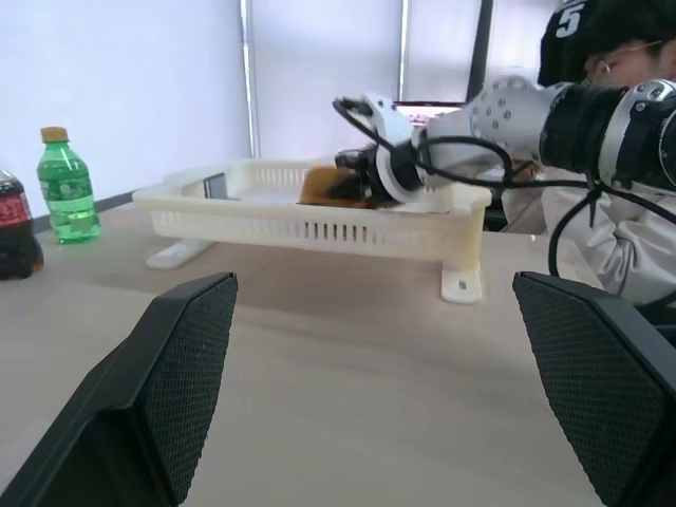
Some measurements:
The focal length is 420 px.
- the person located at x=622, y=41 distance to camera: 0.819 m.
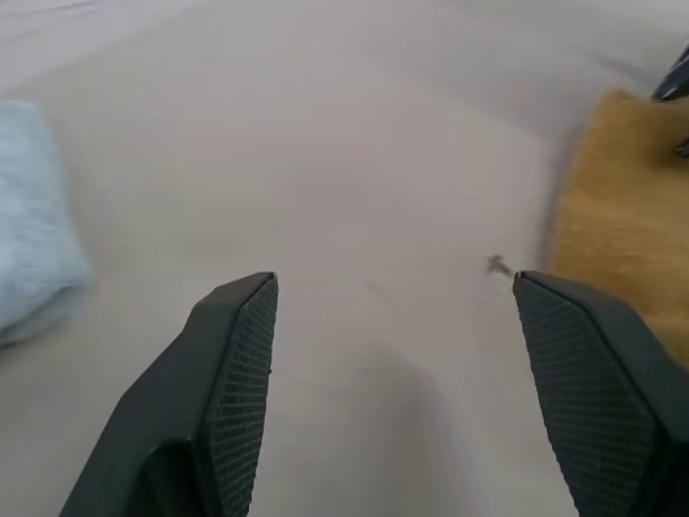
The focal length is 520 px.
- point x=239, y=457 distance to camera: 0.073 m.
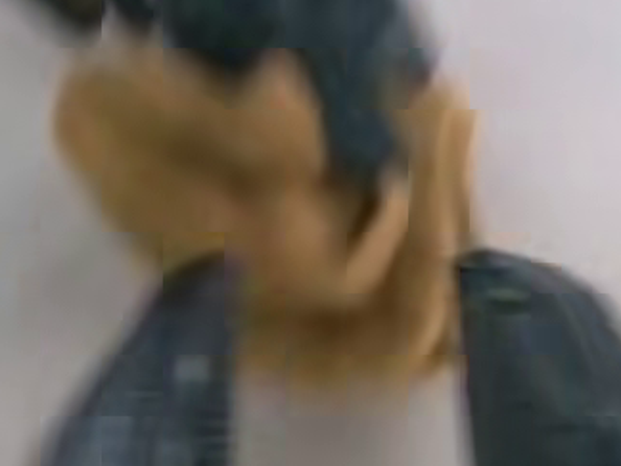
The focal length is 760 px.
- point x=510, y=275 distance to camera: 0.086 m.
